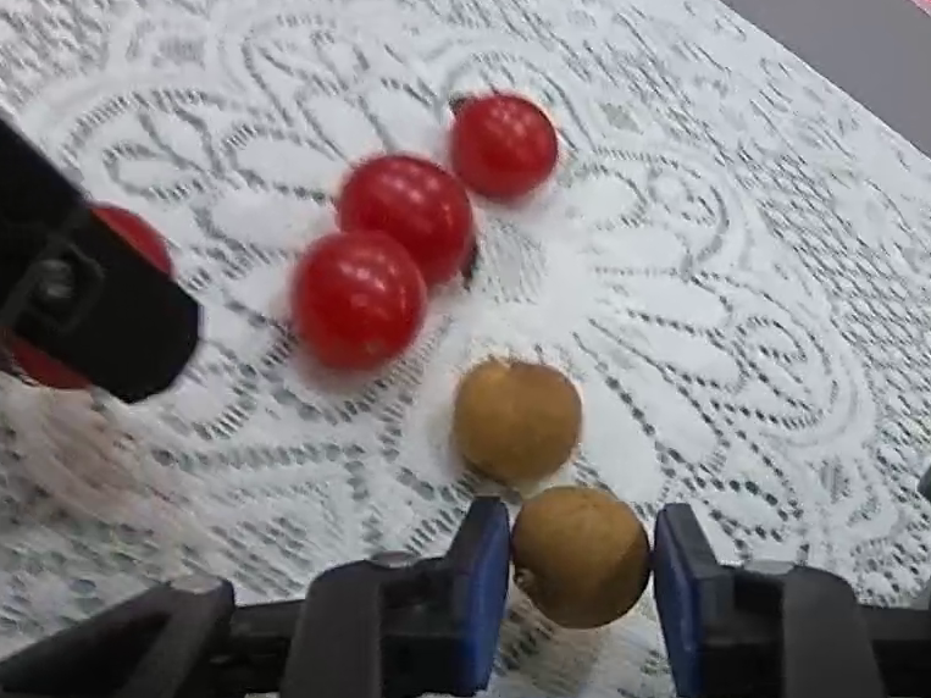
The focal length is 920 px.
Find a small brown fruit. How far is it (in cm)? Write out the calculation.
Position in the image: (581, 552)
Opposite edges: (580, 487), (580, 627)
Apparent size = 627 - 487 = 140 px
Real size ~ 2.3 cm
Distance from the camera = focal length * real size / apparent size = 920 * 2.3 / 140 = 15.1 cm
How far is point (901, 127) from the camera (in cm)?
148.6
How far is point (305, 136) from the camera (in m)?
0.242
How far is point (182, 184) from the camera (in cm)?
20.8
